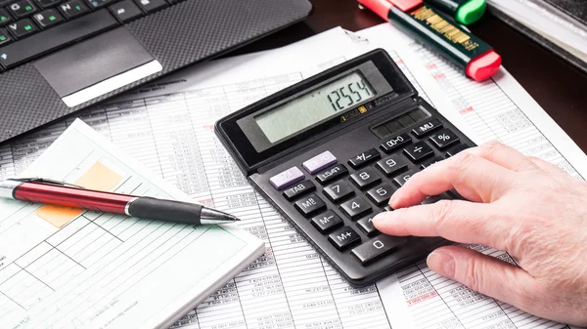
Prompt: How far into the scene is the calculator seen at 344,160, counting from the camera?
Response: 729 mm

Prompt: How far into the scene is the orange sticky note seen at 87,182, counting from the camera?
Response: 719 mm

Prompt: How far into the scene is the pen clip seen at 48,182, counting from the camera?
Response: 710 mm

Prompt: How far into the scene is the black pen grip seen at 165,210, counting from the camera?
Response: 687 mm

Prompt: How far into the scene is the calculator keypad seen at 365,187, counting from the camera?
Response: 711 mm

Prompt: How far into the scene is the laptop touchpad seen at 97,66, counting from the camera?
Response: 788 mm

